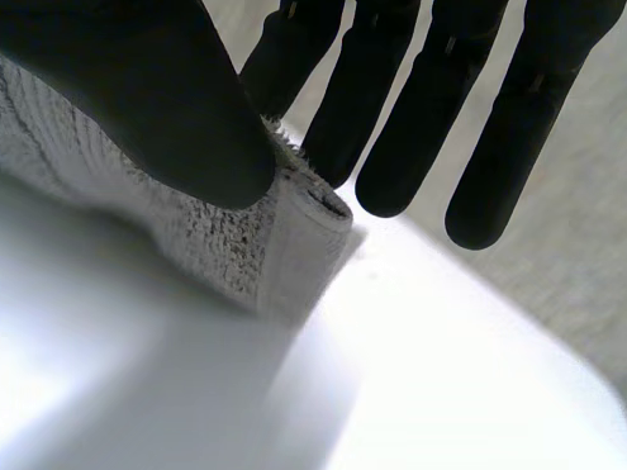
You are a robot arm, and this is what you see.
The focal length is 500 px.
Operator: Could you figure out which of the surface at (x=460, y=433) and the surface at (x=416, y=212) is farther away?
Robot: surface at (x=416, y=212)
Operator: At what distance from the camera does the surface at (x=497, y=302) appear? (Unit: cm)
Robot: 57.9
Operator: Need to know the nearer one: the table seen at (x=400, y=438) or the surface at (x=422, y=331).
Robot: table seen at (x=400, y=438)
